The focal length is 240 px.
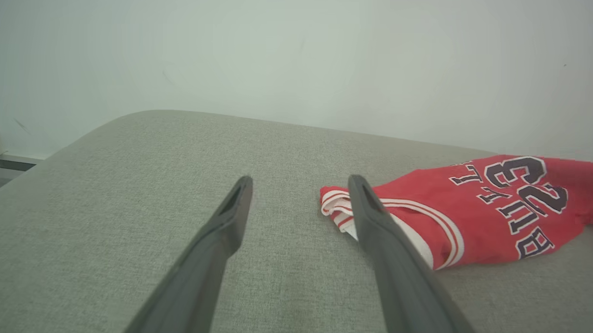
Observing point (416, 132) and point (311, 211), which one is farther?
point (416, 132)

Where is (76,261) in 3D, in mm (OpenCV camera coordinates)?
(-173, 75, 174)

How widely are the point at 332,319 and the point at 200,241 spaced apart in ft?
0.449

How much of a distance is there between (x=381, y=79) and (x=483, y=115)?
0.971ft

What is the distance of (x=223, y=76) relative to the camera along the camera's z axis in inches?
22.42

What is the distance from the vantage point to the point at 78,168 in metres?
0.268

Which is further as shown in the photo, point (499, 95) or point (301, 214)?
point (499, 95)

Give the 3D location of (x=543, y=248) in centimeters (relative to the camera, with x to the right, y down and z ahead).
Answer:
(25.0, 8.3, 21.9)

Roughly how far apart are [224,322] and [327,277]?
0.273 ft

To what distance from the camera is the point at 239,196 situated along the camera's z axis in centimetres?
9.3

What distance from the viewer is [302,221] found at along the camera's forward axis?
0.228 m

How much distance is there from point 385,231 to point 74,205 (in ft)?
0.935

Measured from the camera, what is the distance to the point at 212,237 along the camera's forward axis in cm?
7.5

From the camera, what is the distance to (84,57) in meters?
0.549

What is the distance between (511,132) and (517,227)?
57.4 centimetres

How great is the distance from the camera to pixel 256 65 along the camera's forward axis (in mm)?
557

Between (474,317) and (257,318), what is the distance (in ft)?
0.557

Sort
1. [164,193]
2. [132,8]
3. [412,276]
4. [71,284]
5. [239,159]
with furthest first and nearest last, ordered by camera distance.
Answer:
[132,8], [239,159], [164,193], [71,284], [412,276]

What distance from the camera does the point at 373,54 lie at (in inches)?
21.27

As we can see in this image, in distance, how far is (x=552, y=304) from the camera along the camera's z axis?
187 mm

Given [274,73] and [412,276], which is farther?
[274,73]

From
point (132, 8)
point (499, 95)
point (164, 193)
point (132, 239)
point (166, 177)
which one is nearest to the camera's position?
point (132, 239)

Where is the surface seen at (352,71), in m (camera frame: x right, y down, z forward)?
(0.132, -0.225, 0.559)
